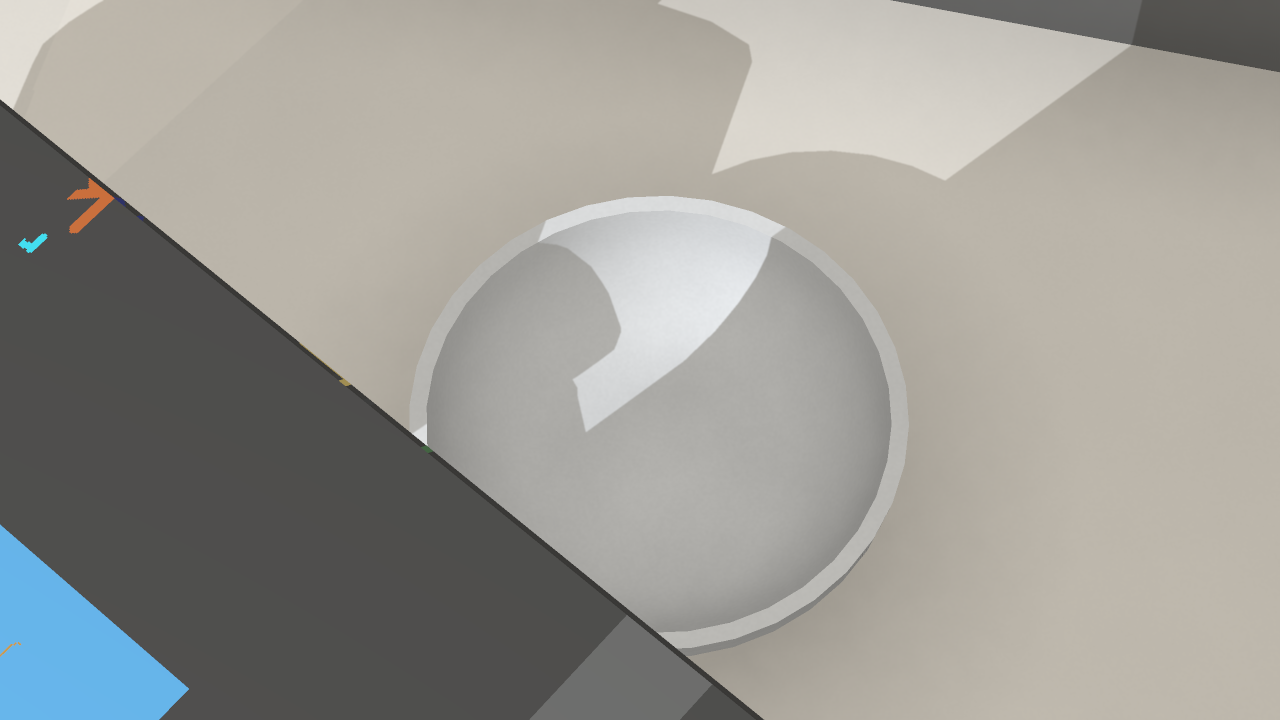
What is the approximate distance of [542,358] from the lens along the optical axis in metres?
0.58

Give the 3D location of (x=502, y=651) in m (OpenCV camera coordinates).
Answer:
(-0.015, 0.031, 0.338)

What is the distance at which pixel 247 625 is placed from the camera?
1.114ft

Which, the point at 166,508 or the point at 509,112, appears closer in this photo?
the point at 166,508

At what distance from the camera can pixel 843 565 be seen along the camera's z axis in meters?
0.54

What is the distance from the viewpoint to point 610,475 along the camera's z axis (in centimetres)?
57.5

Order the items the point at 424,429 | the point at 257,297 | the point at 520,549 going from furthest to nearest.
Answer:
the point at 257,297, the point at 424,429, the point at 520,549

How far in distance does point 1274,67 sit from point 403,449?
1.019 ft

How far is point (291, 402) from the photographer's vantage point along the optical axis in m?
0.35

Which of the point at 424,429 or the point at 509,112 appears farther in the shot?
the point at 509,112

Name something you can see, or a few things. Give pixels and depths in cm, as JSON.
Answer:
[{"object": "bowl", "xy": [674, 409], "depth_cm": 58.1}]

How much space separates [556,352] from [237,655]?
0.813ft

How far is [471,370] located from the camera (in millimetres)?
571

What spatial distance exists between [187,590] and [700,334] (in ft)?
0.83

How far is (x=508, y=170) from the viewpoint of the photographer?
1.994 ft

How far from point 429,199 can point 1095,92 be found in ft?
0.42

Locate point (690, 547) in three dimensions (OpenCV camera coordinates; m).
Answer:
(0.009, 0.033, 0.569)

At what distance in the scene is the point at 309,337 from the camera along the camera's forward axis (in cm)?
59.3
